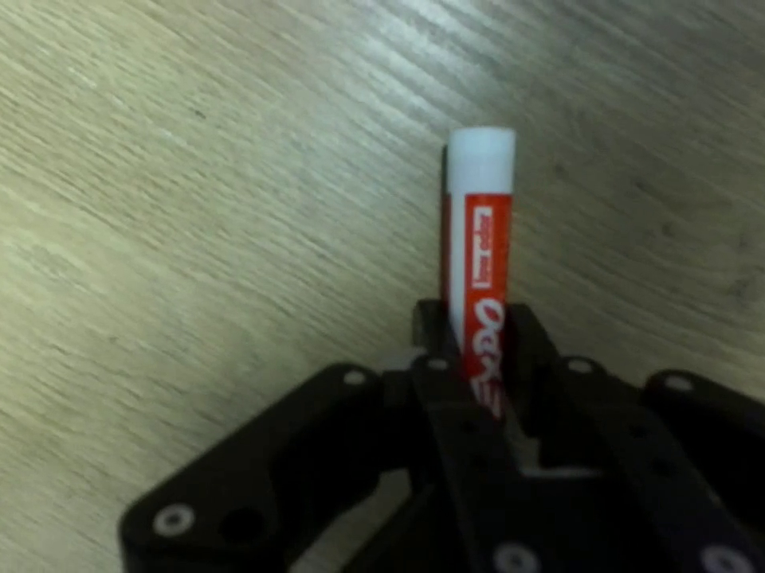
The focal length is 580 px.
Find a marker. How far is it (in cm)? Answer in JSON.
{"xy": [481, 146], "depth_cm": 15.3}
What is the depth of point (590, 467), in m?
0.10
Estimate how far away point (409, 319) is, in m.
0.18
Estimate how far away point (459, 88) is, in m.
0.17
